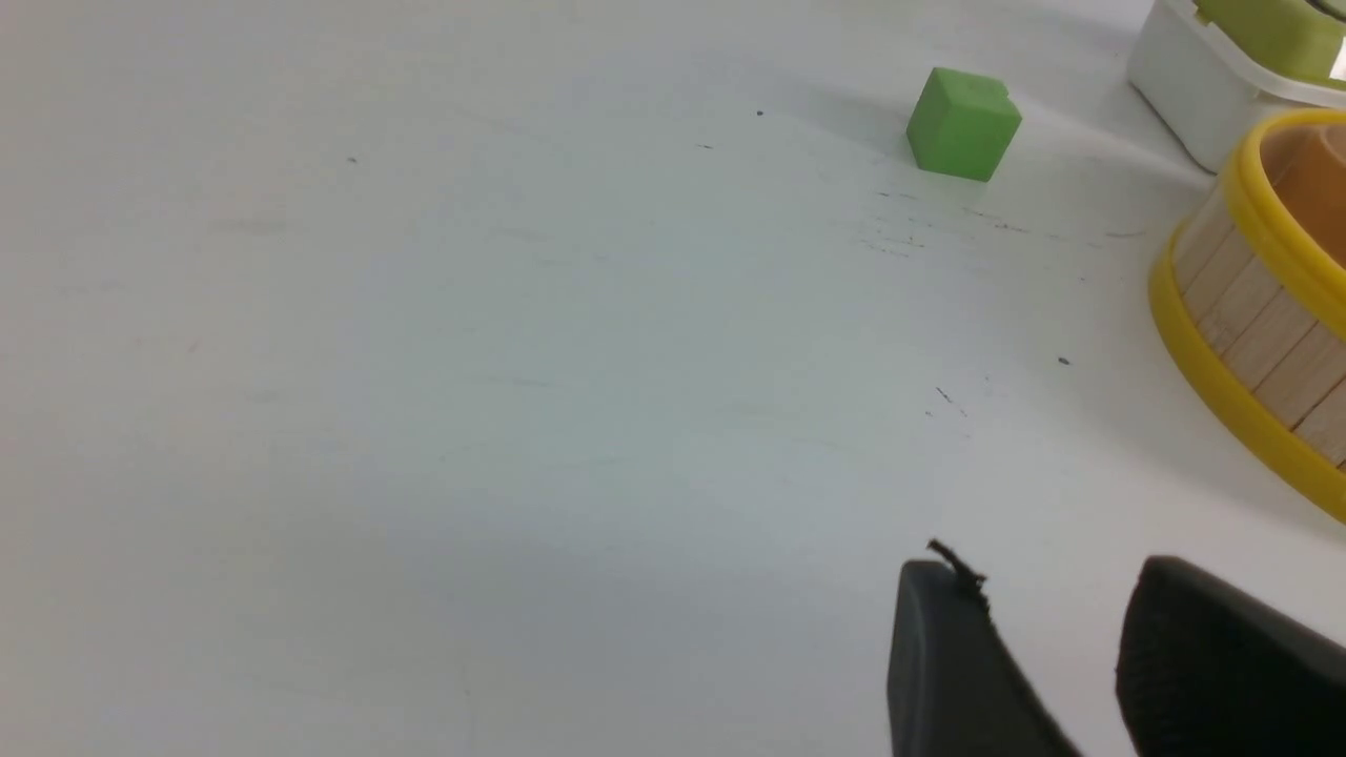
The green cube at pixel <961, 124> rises 3.7 cm from the work surface.
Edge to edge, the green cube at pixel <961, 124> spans 4.4 cm.
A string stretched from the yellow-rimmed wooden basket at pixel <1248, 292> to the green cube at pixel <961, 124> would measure 13.3 cm.
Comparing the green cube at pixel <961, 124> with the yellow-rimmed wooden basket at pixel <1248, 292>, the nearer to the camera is the yellow-rimmed wooden basket.
